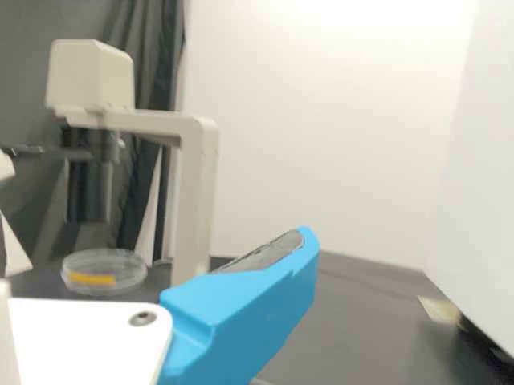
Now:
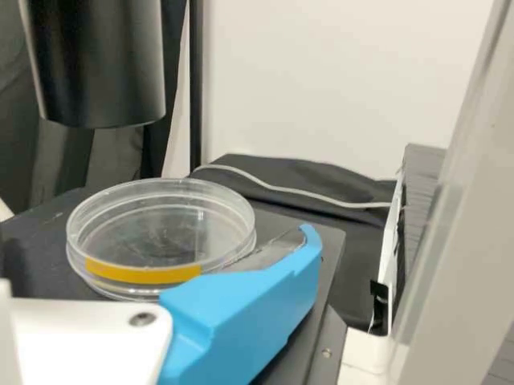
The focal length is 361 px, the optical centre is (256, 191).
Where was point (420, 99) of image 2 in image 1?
[313, 222]
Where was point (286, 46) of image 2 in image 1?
[225, 183]
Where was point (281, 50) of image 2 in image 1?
[222, 185]
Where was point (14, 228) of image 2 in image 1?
[36, 268]
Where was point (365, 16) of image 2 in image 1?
[274, 167]
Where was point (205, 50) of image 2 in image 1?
[170, 183]
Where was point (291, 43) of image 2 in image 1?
[229, 181]
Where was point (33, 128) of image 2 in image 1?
[35, 233]
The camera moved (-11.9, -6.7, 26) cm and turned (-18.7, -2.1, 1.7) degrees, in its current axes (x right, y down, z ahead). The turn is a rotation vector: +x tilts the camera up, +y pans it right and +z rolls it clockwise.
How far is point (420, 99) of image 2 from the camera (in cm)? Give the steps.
Same point in image 1: (313, 222)
Lens distortion: small
Corrected for the turn = (313, 222) rotated by (18.7, 2.1, -1.7) degrees = (328, 100)
Shift in x = 328 - 420 = -92 px
Pixels from centre = 328 - 256 = 72 px
Depth = (focal length · move right - pixels from centre · move ahead) / shift = (361 · (-11.9) - 72 · 26) / (-92) = (-4295.9 - 1872) / (-92) = -6167.9 / (-92) = 67.0 cm
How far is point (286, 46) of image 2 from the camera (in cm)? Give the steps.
Same point in image 1: (225, 183)
Lens distortion: small
Corrected for the turn = (225, 183) rotated by (18.7, 2.1, -1.7) degrees = (235, 61)
Shift in x = 235 - 286 = -51 px
Pixels from centre = 235 - 256 = -21 px
Depth = (focal length · move right - pixels from centre · move ahead) / shift = (361 · (-11.9) - (-21) · 26) / (-51) = (-4295.9 - (-546)) / (-51) = -3749.9 / (-51) = 73.5 cm
